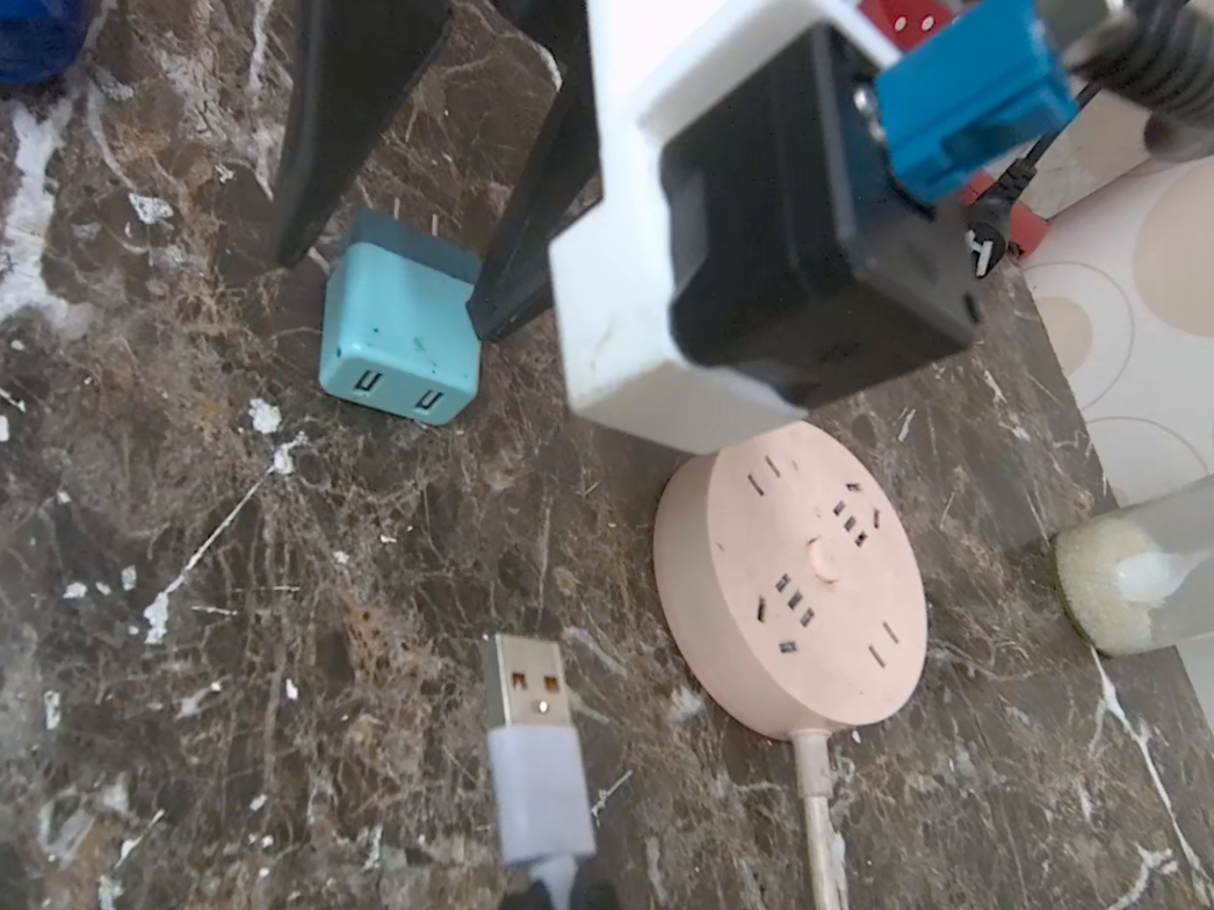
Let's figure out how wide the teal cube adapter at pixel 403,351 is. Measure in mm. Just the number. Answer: 42
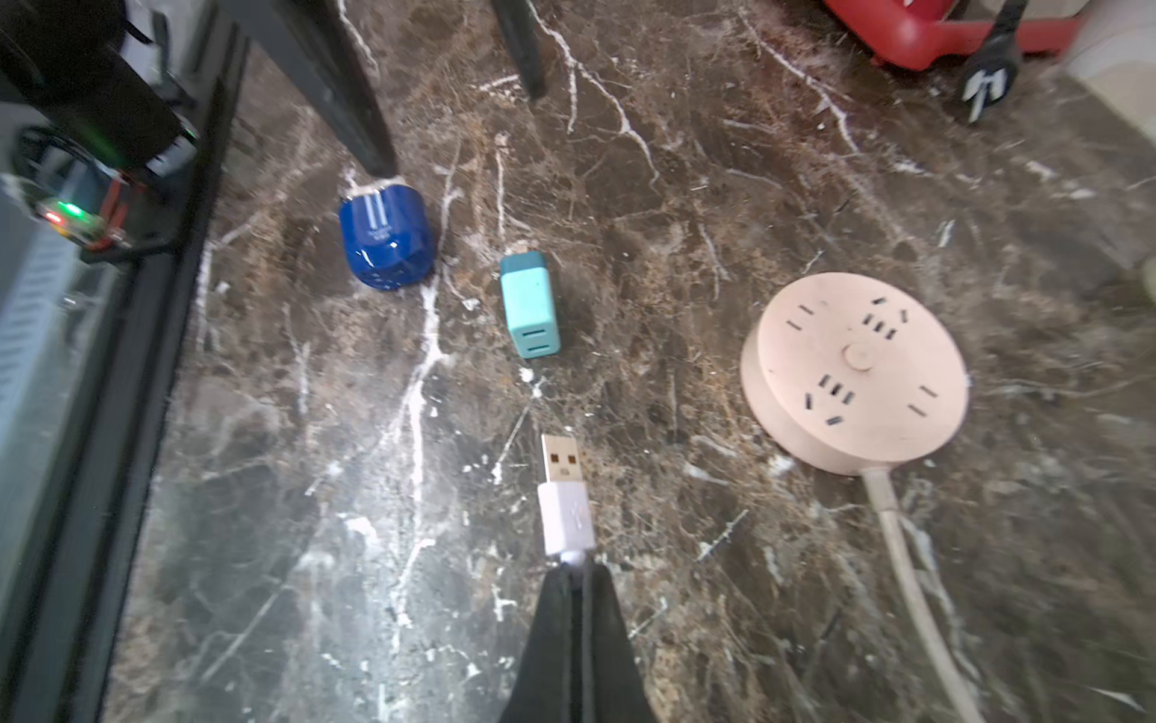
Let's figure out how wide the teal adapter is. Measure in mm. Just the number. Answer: 26
